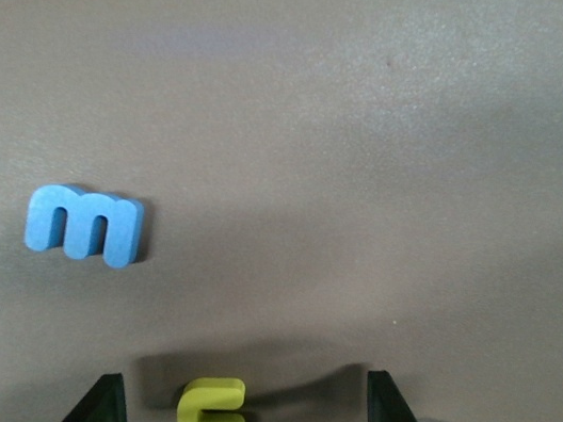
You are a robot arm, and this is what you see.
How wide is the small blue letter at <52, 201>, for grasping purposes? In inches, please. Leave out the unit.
0.9

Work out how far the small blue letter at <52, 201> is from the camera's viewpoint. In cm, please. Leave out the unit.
14.0

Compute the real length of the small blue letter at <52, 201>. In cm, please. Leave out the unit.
3.8

